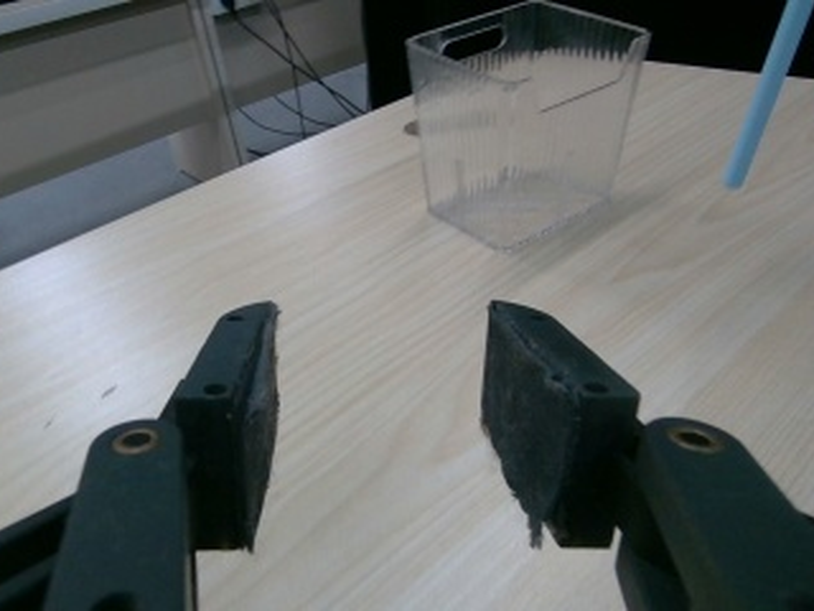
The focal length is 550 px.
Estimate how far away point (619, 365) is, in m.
0.258
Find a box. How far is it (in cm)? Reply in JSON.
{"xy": [527, 120], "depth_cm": 29.1}
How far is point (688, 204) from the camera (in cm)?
35.6
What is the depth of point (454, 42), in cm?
34.9
